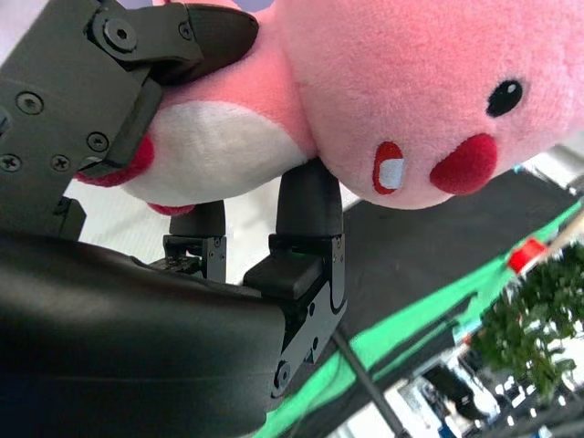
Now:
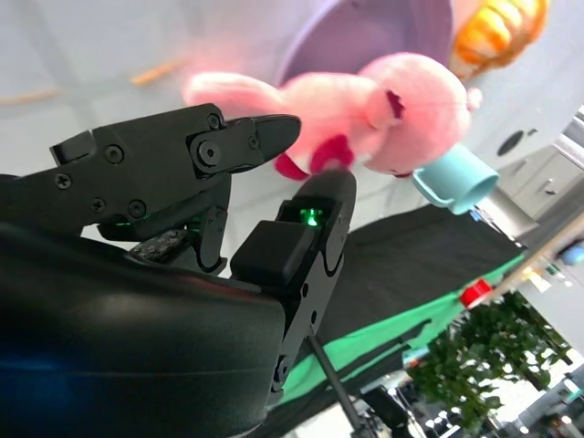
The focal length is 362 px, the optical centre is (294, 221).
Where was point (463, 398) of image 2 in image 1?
[530, 363]
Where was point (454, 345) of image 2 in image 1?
[514, 308]
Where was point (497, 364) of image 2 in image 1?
[566, 323]
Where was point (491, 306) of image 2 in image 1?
[549, 262]
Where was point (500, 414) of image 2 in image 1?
[575, 375]
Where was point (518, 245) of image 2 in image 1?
[573, 192]
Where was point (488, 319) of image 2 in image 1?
[548, 277]
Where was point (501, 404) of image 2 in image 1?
[575, 366]
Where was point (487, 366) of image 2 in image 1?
[554, 327]
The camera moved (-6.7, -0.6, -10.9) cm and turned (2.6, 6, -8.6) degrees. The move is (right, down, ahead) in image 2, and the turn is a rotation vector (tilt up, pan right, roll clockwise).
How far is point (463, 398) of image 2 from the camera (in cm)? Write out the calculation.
In image 1: (530, 363)
Lens distortion: small
With the camera's turn undone = (530, 363) rotated by (-2.6, -6, 8.6) degrees = (460, 404)
Shift in y = 404 − 398 = 6 px, too small to triangulate
Depth ≈ 337.9 cm
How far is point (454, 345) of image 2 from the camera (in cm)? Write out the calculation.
In image 1: (514, 308)
Lens distortion: small
With the camera's turn undone = (514, 308) rotated by (-2.6, -6, 8.6) degrees = (452, 348)
Shift in y = 348 − 345 = 3 px, too small to triangulate
Depth ≈ 338.4 cm
